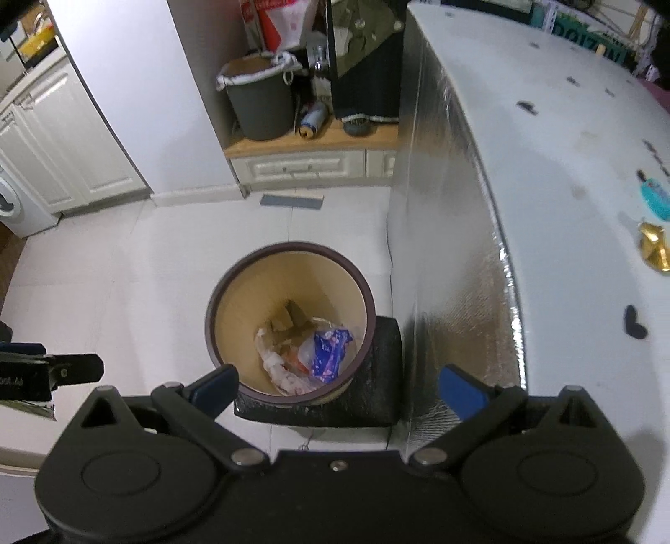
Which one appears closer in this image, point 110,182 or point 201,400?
point 201,400

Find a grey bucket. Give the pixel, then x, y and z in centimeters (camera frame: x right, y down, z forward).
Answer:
(260, 101), at (-26.0, -60.3, 83.7)

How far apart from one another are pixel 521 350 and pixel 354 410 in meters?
0.520

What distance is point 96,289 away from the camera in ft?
3.545

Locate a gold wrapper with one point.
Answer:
(653,249)

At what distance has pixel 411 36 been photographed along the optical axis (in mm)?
459

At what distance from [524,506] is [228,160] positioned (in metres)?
1.209

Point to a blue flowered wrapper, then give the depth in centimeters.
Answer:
[329,350], 61.0 centimeters

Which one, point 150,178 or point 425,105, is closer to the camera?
point 425,105

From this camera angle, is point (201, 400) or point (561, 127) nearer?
point (201, 400)

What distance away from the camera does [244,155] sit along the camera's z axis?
1010mm

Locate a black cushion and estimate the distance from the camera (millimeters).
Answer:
[377,393], 633 millimeters

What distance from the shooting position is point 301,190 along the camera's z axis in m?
1.191

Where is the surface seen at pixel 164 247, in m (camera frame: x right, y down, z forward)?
(-0.733, -0.179, 1.137)

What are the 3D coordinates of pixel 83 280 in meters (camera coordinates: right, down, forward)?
(-1.230, -0.047, 1.108)

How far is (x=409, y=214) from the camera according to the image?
2.041ft

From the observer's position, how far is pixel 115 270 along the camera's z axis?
1.114 meters

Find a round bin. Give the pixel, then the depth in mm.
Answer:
[251, 301], 530 mm

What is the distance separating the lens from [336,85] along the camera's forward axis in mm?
852

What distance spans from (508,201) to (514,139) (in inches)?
3.61

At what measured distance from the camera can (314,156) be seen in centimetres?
102.7

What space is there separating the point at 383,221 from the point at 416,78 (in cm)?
66.1

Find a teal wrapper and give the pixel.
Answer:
(655,197)
